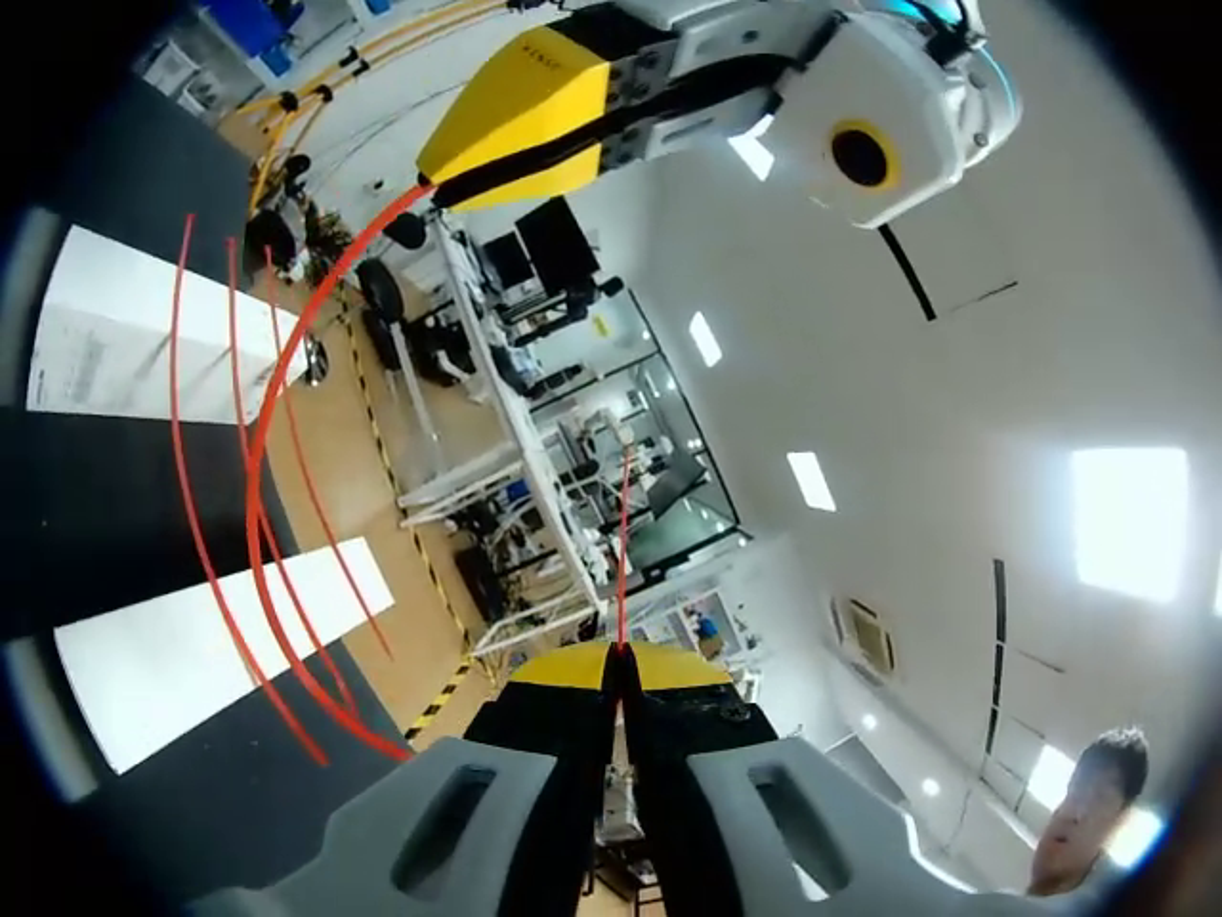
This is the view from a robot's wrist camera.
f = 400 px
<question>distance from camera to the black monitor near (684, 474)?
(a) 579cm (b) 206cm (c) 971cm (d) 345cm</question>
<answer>b</answer>
